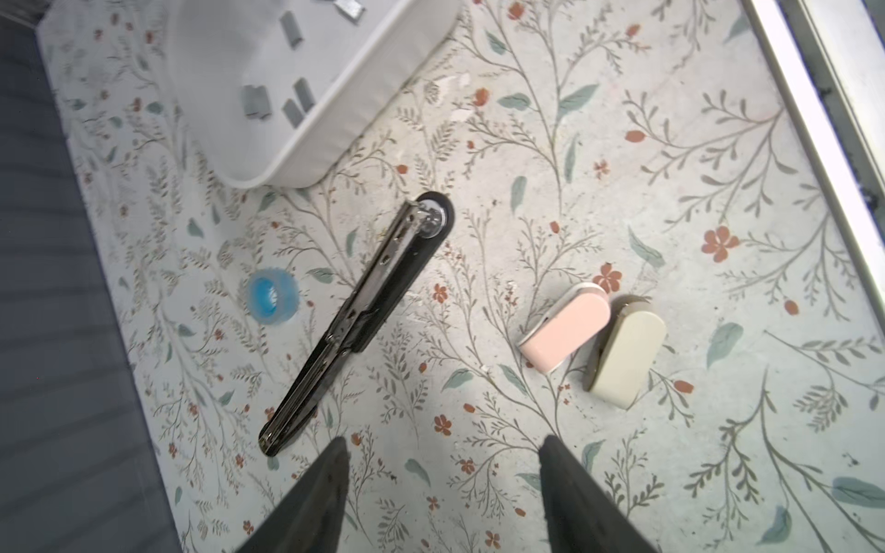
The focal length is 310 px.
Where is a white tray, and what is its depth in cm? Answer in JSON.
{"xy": [335, 110], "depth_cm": 22.1}
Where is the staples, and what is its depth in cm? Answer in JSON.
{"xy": [256, 101], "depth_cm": 30.3}
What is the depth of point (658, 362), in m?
0.204
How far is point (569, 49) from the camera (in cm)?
21.0
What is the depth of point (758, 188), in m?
0.181
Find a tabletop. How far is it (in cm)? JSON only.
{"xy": [622, 191], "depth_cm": 20.5}
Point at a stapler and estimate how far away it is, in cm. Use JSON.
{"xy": [364, 316], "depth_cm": 25.4}
